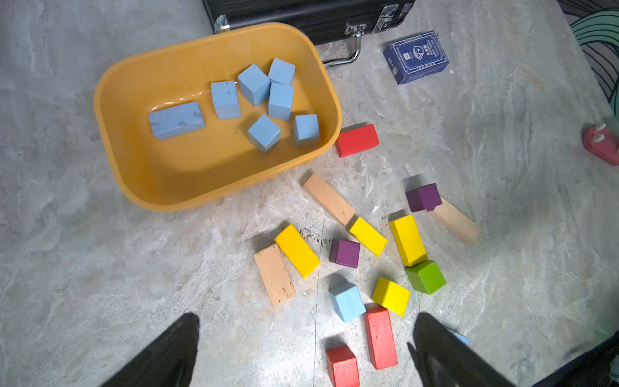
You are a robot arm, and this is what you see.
Operator: Would a coin placed midway between the blue building block near column 177, row 120 and the yellow cube near column 390, row 296 be on the right of the yellow cube near column 390, row 296 in the photo? Answer in JSON.
Robot: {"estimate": "no"}
Operator: Suppose I flip the picture like a mirror. Where does the yellow cube near column 390, row 296 land relative to the blue building block near column 177, row 120: left or right? Answer in JSON.
Robot: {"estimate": "left"}
